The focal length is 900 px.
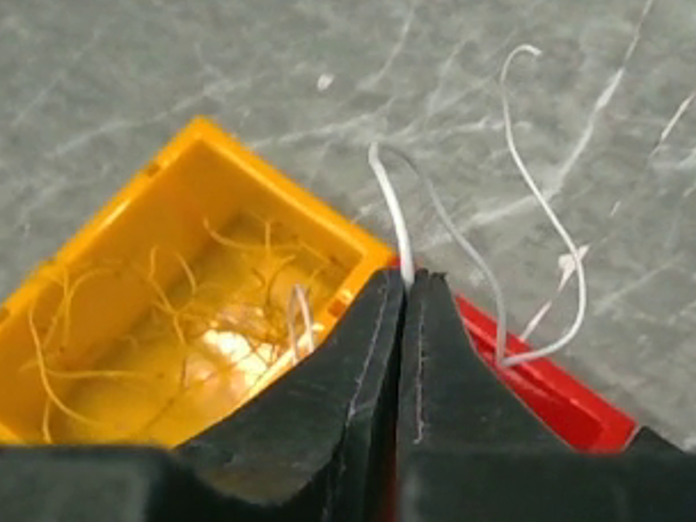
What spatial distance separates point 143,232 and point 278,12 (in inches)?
7.45

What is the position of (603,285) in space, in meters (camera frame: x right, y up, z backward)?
(0.130, -0.012, -0.450)

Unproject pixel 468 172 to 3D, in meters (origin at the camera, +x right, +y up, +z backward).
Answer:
(0.066, 0.048, -0.485)

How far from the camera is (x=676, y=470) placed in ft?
0.109

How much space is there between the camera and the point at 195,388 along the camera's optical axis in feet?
1.494

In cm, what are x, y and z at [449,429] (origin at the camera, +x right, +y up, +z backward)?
(1.0, -1.6, -8.5)

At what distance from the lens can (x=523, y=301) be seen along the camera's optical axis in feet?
1.485

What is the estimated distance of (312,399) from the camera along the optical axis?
94 millimetres

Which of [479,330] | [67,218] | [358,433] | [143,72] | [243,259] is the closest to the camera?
[358,433]

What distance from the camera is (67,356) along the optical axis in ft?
1.438

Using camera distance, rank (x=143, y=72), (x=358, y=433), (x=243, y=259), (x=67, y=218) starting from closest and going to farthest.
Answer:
(x=358, y=433) → (x=243, y=259) → (x=67, y=218) → (x=143, y=72)

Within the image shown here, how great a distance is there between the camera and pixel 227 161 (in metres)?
0.415

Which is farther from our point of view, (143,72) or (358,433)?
(143,72)

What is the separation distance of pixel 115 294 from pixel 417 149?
175mm

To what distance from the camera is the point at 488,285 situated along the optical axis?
1.505ft

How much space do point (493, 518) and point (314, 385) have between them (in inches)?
2.60

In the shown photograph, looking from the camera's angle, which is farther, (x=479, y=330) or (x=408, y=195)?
(x=408, y=195)

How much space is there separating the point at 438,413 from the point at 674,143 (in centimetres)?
42.9

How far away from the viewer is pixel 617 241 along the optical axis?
1.503ft

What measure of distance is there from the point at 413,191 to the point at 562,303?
10.0 cm

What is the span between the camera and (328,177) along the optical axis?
1.627 ft

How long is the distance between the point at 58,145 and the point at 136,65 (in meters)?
0.065
